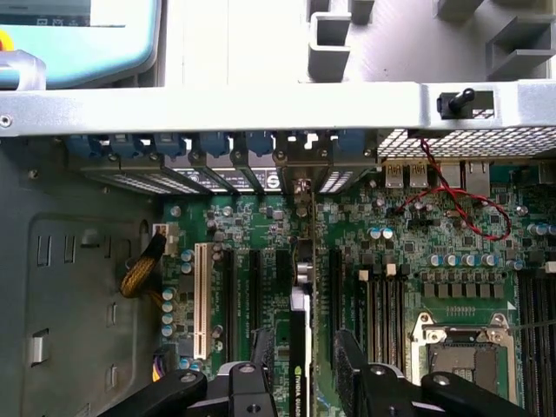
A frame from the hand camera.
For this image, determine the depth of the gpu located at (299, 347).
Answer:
19.3 cm.
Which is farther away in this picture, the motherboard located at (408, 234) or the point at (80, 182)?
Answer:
The motherboard located at (408, 234).
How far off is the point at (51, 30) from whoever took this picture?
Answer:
26.7 cm.
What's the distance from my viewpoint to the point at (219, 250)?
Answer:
26.2 cm.
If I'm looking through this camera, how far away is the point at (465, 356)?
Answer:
25.5 cm.
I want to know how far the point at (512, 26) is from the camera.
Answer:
25.5 cm.
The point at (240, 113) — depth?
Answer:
12.2 cm.
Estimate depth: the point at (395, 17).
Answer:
29.2 cm.
